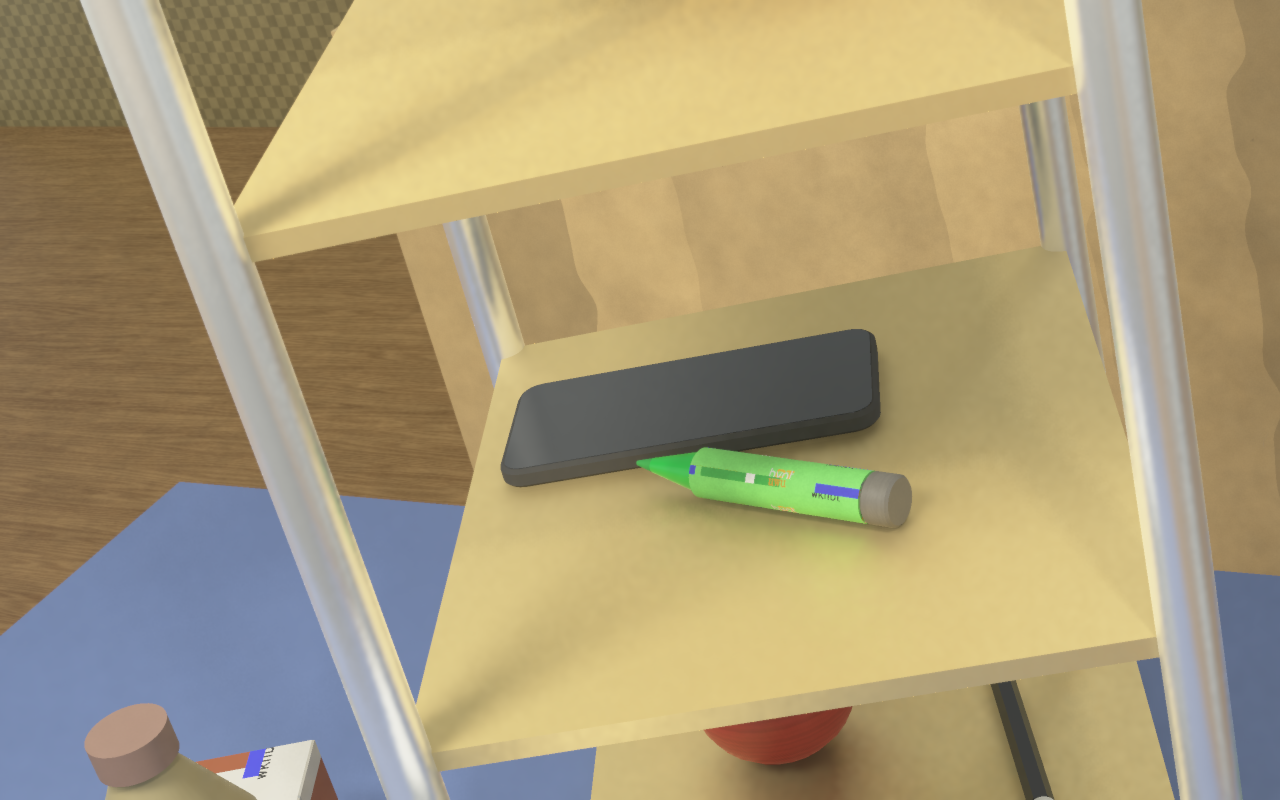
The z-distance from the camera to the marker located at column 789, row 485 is 26.9 in.
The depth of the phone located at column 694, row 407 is 30.0 in.
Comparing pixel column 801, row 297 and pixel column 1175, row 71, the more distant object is pixel column 1175, row 71.
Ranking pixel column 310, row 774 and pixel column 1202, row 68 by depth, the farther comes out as pixel column 1202, row 68.
